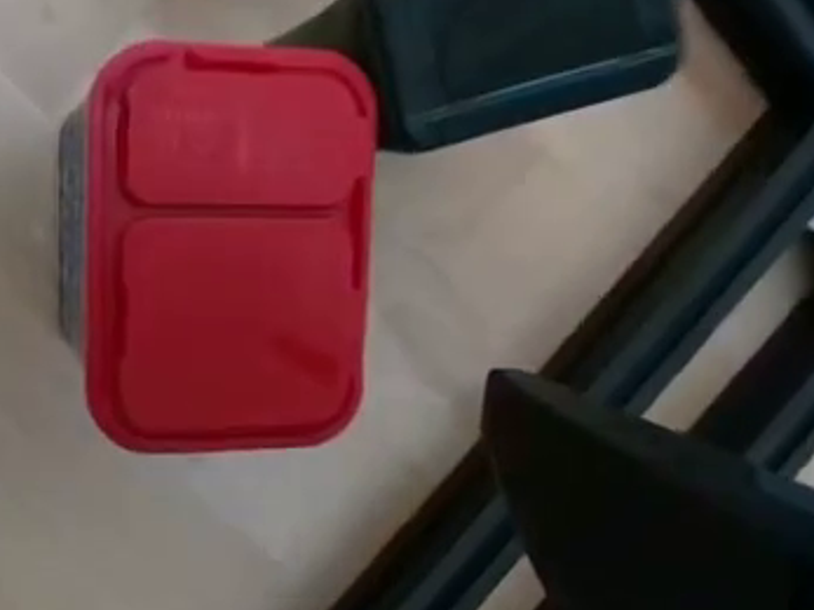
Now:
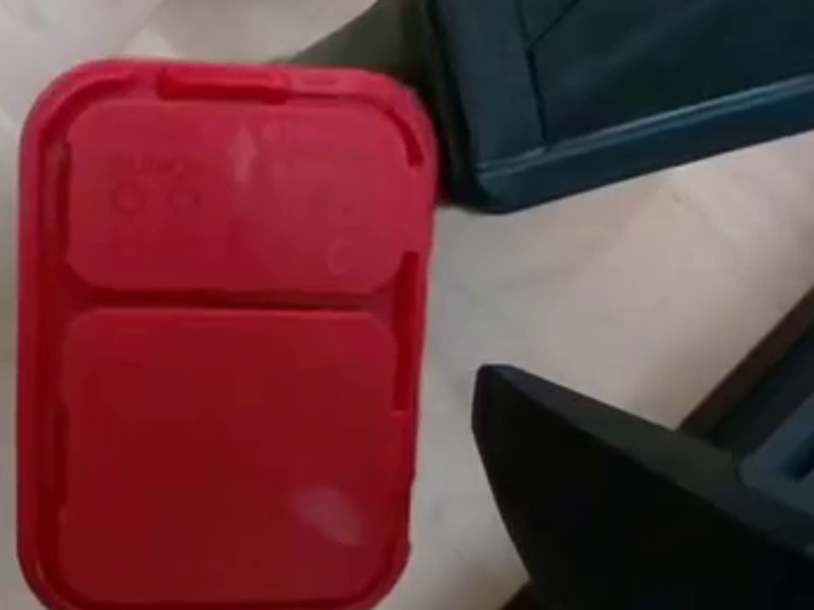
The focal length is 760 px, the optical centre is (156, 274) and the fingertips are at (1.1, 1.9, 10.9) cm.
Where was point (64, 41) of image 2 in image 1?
[69, 30]
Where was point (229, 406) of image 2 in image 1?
[241, 284]
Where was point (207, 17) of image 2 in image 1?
[186, 13]
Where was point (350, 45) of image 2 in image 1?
[312, 35]
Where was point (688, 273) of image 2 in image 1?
[564, 222]
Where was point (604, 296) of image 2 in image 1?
[501, 242]
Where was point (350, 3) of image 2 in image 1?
[303, 4]
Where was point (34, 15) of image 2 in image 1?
[45, 9]
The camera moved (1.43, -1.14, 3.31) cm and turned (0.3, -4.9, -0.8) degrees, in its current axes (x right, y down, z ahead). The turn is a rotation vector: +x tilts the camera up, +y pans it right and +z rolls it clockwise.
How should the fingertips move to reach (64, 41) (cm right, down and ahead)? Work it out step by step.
In image 1: (69, 30)
Lens distortion: small
With the camera's turn undone = (69, 30) rotated by (-0.3, 4.9, 0.8) degrees = (138, 35)
Disparity in x = 138 − 64 = 74 px
Pixels from centre = 138 − 156 = -18 px
Depth = (focal length × move right − pixels from centre × move ahead) / disparity = (760 × 1.43 − (-18) × 3.31) / 74 = (1086.8 − (-59.58)) / 74 = 1146.38 / 74 = 15.5 cm
Right of the camera = (x − centre x) × depth / focal length = (64 − 156) × 15.5 / 760 = -1.9 cm
Down from the camera = (y − centre y) × depth / focal length = (41 − 274) × 15.5 / 760 = -4.8 cm
From the fingertips = (right, down, depth) − fingertips = (-1.9, -4.8, 15.5) − (1.1, 1.9, 10.9) = (-3.0, -6.7, 4.6) cm
Between the fingers? no
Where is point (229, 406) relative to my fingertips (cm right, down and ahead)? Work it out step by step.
In image 1: (241, 284)
Lens distortion: small
With the camera's turn undone = (241, 284) rotated by (-0.3, 4.9, 0.8) degrees = (307, 290)
Disparity in y = 290 − 406 = -116 px
Pixels from centre = 290 − 274 = 16 px
Depth = (focal length × move down − pixels from centre × move ahead) / disparity = (760 × (-1.14) − 16 × 3.31) / (-116) = (-866.4 − 52.96) / (-116) = -919.36 / (-116) = 7.9 cm
Right of the camera = (x − centre x) × depth / focal length = (229 − 156) × 7.9 / 760 = 0.8 cm
Down from the camera = (y − centre y) × depth / focal length = (406 − 274) × 7.9 / 760 = 1.4 cm
From the fingertips = (right, down, depth) − fingertips = (0.8, 1.4, 7.9) − (1.1, 1.9, 10.9) = (-0.3, -0.5, -3.0) cm
Between the fingers? maybe
